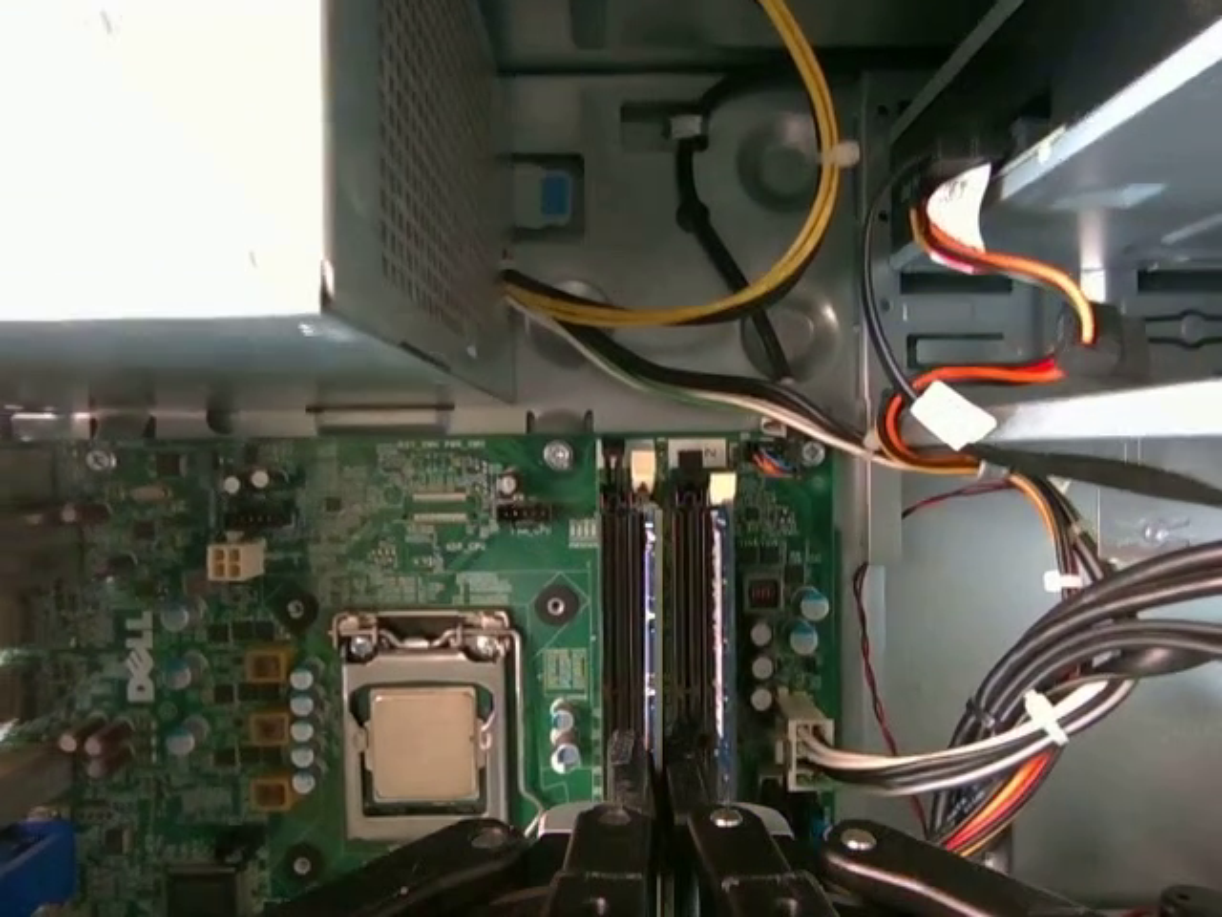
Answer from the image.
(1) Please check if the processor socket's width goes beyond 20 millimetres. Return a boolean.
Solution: True
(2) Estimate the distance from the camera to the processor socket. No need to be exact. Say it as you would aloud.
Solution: Two hundred thirteen millimetres
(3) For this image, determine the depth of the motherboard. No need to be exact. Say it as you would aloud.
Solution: Two hundred eighteen millimetres
